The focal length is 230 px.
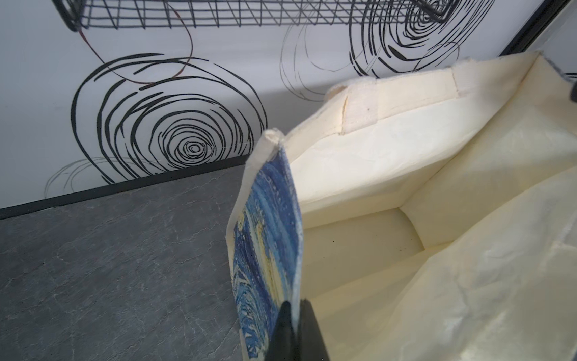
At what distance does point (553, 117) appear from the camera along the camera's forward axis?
0.221 metres

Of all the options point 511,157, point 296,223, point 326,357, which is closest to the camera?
point 326,357

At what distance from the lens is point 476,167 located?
28.3 cm

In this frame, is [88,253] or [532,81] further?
[88,253]

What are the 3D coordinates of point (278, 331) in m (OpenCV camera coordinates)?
(-0.003, 0.047, 0.075)

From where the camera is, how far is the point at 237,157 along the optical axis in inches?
19.59

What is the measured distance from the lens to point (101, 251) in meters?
0.352

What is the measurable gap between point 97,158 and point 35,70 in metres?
0.146

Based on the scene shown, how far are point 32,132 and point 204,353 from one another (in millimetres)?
380

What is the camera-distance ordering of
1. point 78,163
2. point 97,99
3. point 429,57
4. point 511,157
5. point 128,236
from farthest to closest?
1. point 429,57
2. point 78,163
3. point 128,236
4. point 97,99
5. point 511,157

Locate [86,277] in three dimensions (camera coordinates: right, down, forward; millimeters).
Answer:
(-288, 129, 332)

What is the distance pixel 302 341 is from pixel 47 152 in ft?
1.599

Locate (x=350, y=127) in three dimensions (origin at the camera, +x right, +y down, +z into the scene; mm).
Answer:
(53, -42, 190)

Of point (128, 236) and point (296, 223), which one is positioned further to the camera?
point (128, 236)

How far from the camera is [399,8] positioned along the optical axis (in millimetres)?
378

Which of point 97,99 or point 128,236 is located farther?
point 128,236

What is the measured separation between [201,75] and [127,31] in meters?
0.098

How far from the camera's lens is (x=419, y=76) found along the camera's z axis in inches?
7.73

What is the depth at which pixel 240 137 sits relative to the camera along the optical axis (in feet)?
1.557

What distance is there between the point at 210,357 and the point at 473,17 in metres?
0.716

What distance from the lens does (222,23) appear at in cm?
31.3

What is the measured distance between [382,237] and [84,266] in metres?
0.465

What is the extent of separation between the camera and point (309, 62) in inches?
15.81
